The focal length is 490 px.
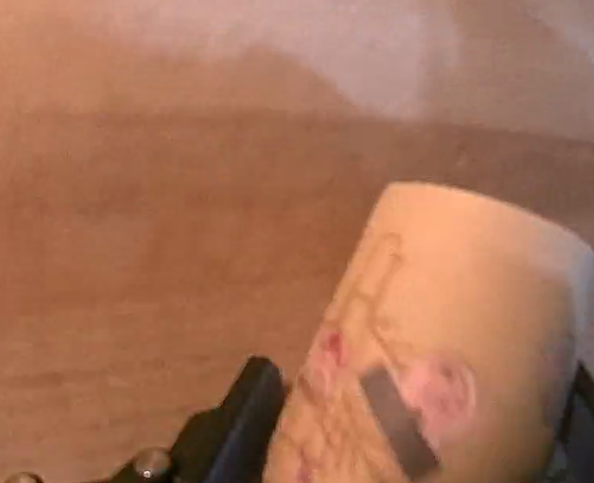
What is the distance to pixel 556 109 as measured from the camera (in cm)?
18.7

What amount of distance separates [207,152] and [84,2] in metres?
0.056

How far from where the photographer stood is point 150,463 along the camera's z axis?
77 millimetres

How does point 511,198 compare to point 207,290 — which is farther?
point 511,198

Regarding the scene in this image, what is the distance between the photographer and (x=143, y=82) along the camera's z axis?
121mm

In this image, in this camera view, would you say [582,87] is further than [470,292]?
Yes

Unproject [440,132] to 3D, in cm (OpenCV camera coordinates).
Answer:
(4.8, -3.8, 16.0)

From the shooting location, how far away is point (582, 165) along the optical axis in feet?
0.636

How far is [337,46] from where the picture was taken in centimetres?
14.5

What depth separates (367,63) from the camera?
0.149 metres

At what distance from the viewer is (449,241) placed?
0.087m

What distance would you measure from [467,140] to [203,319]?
0.358 ft

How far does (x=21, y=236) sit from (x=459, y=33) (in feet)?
0.525

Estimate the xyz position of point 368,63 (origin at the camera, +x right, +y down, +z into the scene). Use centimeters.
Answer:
(2.1, -5.7, 14.9)

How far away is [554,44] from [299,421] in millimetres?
197

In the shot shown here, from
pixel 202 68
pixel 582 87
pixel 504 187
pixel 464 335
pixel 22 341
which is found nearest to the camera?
pixel 464 335

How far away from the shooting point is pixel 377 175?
150 mm

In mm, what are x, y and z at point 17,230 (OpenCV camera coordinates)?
(-71, -3, 108)

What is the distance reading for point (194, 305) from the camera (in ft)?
0.416

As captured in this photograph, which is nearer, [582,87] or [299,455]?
[299,455]

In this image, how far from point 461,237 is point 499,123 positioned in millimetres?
107

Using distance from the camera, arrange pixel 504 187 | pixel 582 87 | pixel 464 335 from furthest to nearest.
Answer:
pixel 582 87, pixel 504 187, pixel 464 335
